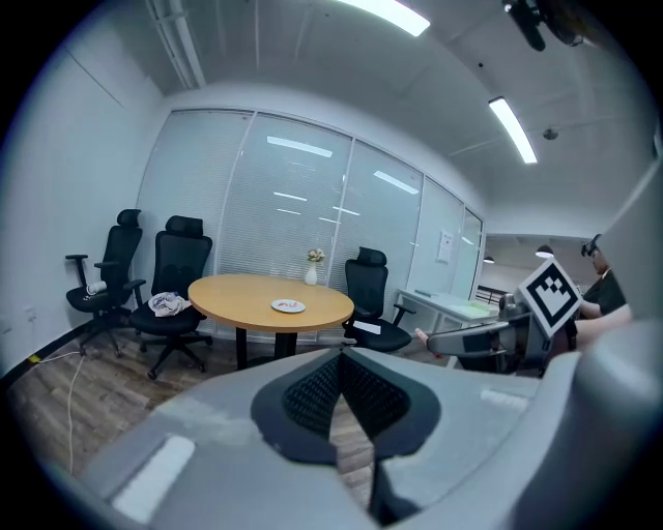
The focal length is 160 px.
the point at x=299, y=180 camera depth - 1.36 meters
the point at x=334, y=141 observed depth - 1.39 meters
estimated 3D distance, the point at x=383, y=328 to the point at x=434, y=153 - 2.56 meters
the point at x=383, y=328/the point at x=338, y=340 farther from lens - the point at x=338, y=340
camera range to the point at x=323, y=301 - 0.88 meters
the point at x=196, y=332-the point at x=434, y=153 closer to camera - the point at x=196, y=332
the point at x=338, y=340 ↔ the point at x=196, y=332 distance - 1.45 meters
